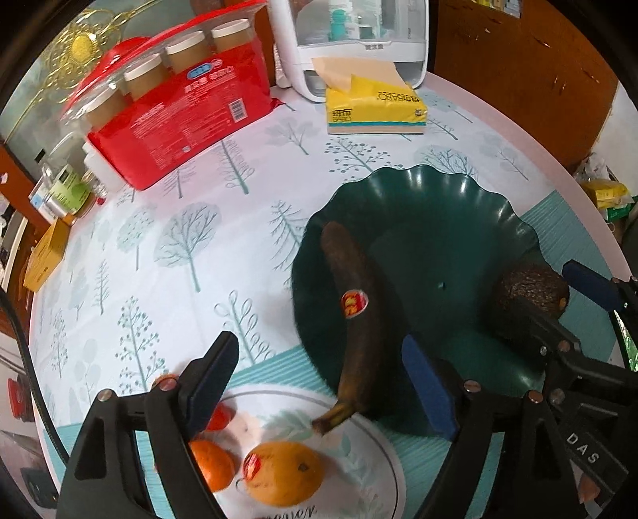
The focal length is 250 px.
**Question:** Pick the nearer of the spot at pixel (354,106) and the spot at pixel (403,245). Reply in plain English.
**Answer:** That's the spot at pixel (403,245).

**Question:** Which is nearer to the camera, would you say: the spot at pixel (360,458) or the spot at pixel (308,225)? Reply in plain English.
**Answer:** The spot at pixel (360,458) is in front.

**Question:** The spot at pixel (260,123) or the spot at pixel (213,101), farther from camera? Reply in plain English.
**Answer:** The spot at pixel (260,123), it's more distant.

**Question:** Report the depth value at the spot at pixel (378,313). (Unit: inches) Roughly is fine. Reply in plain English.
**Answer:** The spot at pixel (378,313) sits about 6 in away.

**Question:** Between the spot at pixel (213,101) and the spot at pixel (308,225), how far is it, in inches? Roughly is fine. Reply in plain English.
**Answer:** The distance is about 10 in.

